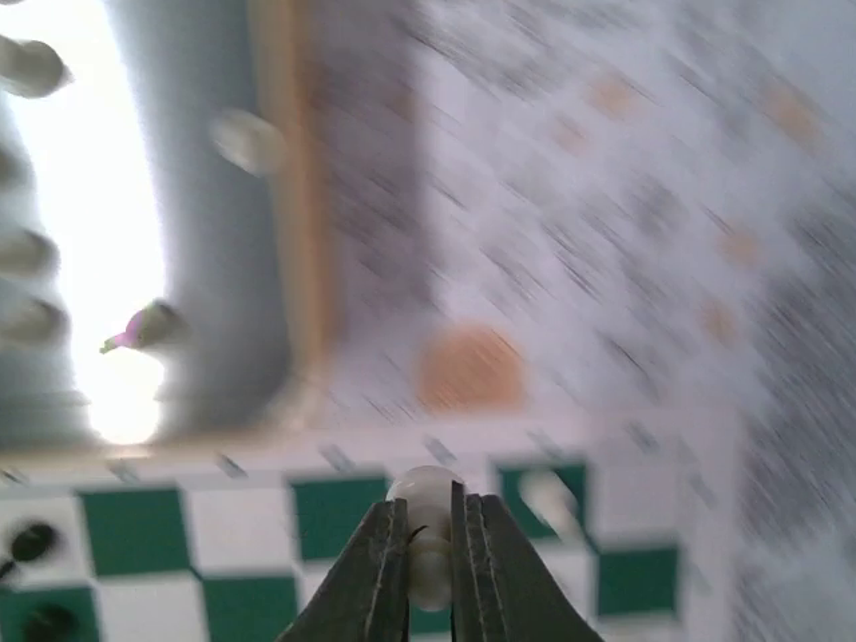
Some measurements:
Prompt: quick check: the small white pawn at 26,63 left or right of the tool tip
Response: Going by the photo, left.

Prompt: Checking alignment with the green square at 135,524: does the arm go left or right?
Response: Confirmed: left.

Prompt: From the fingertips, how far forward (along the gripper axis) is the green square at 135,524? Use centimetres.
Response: Close to 7.8cm.

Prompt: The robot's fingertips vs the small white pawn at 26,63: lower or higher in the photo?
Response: The robot's fingertips are lower in the photo.

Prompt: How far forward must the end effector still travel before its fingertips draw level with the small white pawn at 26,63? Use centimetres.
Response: Close to 10.7cm.

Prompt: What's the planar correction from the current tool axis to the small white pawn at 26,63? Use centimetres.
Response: Go 12.2cm left and 7.0cm up.

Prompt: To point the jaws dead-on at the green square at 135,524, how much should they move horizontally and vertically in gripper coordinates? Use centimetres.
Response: Go 10.8cm left and 7.9cm down.

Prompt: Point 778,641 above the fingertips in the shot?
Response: No.

